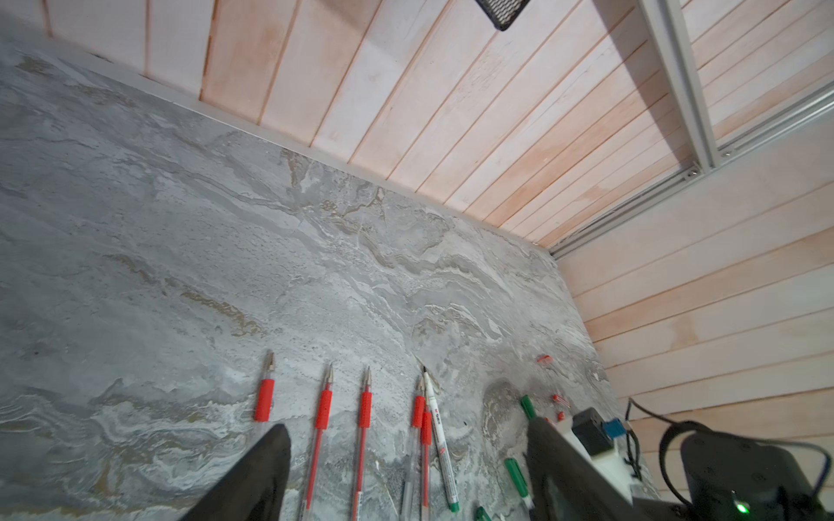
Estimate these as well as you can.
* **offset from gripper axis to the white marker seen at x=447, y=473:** 0.040 meters right and 0.230 meters down.
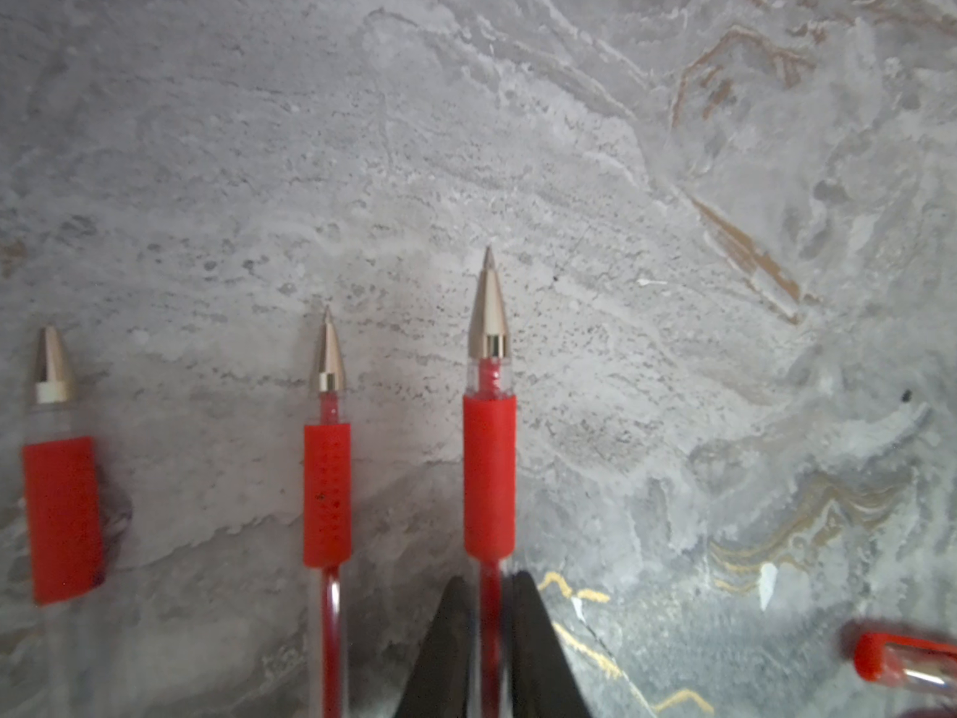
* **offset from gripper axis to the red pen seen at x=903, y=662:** 0.128 meters right and 0.049 meters down.
